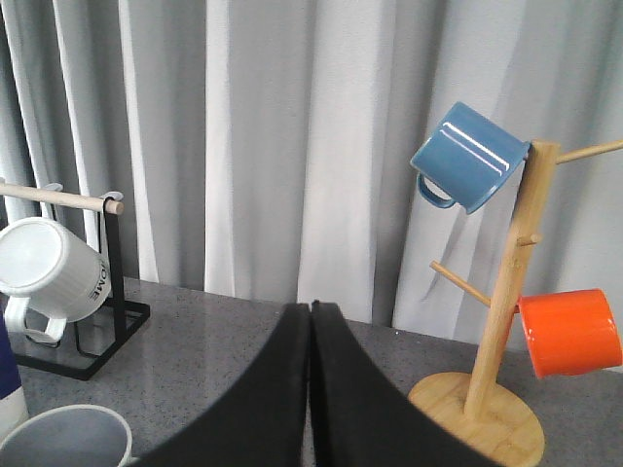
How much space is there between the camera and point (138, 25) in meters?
0.570

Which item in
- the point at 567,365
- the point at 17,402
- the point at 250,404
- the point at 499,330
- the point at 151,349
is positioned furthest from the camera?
the point at 151,349

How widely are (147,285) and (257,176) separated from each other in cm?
23.3

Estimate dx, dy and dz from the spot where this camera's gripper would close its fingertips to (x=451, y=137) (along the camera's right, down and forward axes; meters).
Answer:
(0.109, -0.098, 0.260)

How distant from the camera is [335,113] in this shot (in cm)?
54.9

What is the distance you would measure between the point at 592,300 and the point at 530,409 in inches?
6.12

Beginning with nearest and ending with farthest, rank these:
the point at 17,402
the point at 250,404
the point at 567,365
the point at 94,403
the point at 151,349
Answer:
1. the point at 250,404
2. the point at 17,402
3. the point at 567,365
4. the point at 94,403
5. the point at 151,349

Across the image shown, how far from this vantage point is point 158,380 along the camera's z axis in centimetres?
51.3

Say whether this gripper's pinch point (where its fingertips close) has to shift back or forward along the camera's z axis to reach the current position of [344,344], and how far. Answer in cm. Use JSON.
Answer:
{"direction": "back", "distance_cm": 2.3}

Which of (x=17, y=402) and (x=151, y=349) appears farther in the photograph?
(x=151, y=349)

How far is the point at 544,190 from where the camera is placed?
0.385m

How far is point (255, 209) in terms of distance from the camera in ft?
2.099

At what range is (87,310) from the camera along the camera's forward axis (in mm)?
503

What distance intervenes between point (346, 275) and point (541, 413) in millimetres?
263

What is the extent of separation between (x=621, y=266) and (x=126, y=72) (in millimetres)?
617

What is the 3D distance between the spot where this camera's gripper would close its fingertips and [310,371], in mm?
14

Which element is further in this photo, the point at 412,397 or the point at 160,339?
the point at 160,339

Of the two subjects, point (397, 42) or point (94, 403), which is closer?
point (94, 403)

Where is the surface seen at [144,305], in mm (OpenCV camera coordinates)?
(-211, 107, 620)

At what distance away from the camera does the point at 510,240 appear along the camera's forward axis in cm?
40.6

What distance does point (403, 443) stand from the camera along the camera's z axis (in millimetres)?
60

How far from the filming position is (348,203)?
0.584 metres

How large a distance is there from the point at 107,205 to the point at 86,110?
208mm

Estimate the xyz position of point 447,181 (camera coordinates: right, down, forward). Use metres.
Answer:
(0.113, -0.033, 0.390)

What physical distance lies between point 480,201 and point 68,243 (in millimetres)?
373

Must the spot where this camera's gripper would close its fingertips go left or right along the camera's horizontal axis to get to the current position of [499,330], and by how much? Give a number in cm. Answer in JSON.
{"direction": "right", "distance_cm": 17.0}

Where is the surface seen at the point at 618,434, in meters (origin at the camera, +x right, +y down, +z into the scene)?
(0.314, 0.214, 0.487)
